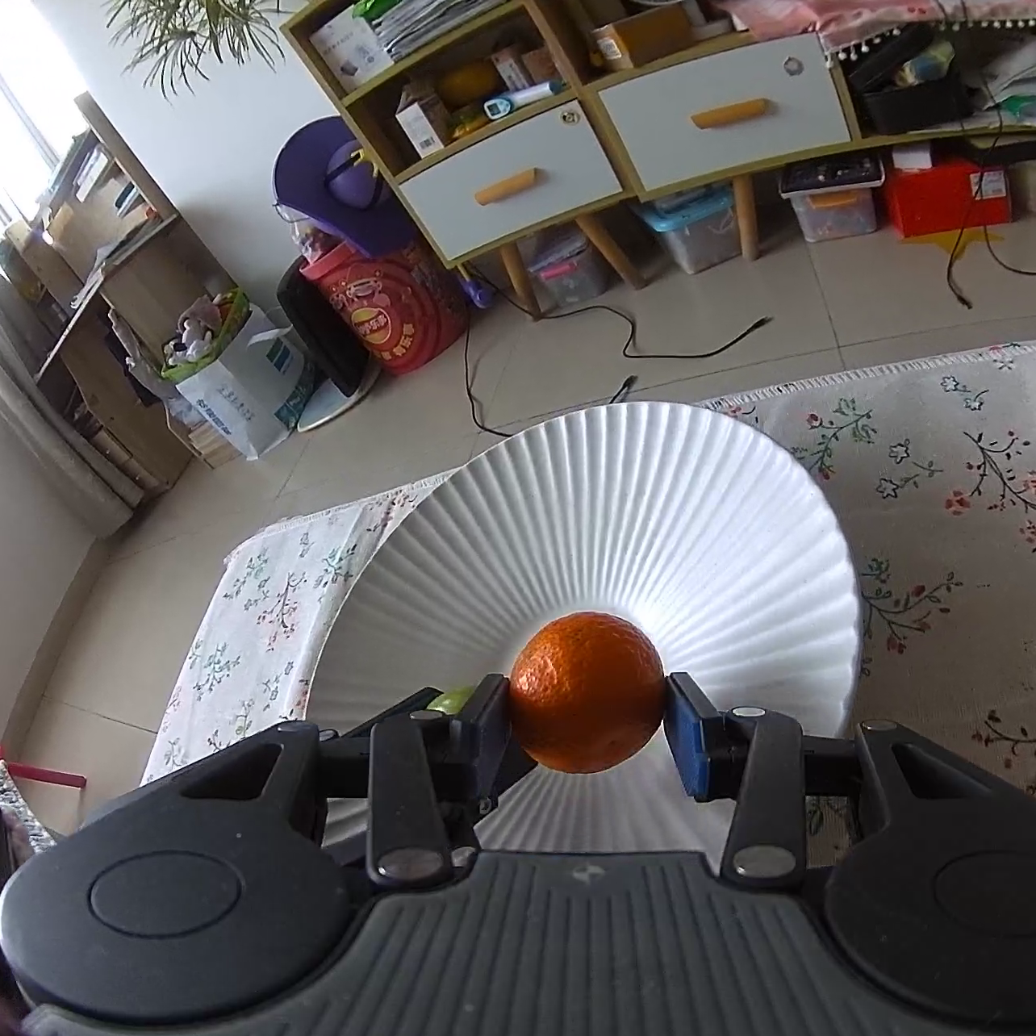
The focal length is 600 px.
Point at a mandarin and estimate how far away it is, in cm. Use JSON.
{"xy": [588, 686], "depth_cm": 12.6}
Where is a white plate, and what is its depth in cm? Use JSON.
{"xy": [669, 519], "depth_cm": 21.9}
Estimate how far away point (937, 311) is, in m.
0.71
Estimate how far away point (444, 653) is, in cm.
24.2
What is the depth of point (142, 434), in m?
1.68
